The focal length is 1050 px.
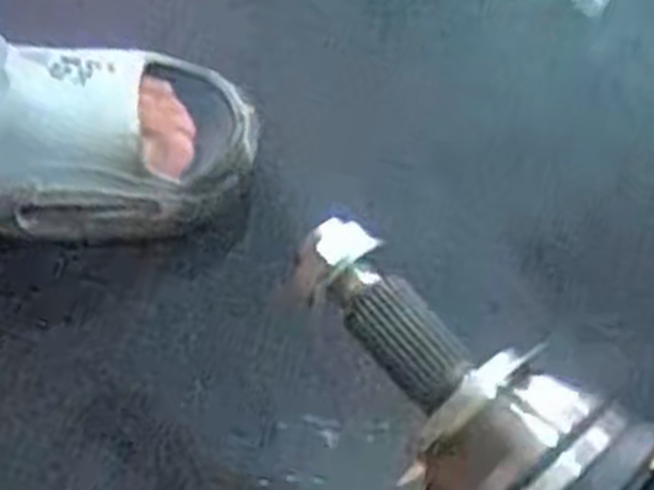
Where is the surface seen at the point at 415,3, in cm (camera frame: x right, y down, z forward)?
(6.2, -16.8, 72.8)

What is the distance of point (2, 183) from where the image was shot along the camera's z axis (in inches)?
23.41

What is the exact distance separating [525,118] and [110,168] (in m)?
0.255

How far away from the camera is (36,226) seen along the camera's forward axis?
618 millimetres

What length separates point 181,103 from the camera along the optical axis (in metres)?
0.632

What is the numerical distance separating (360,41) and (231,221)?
20.2 centimetres

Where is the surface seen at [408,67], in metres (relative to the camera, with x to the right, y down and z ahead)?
(0.056, -0.120, 0.709)

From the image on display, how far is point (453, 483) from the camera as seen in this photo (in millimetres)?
344

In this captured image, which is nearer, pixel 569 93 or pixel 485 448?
pixel 485 448

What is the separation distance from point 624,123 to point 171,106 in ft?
0.891

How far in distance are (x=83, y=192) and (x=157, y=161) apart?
44mm

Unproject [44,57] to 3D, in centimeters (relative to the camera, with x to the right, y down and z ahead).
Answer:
(-15.9, -10.6, 60.9)

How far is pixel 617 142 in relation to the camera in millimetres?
622

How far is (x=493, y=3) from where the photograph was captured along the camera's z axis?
69.6 cm

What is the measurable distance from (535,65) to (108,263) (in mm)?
293

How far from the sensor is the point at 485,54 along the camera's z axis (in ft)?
2.254

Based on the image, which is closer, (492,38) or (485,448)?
(485,448)

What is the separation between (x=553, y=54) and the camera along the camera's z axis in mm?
663

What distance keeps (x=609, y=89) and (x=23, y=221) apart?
14.07 inches

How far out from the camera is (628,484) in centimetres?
32.3
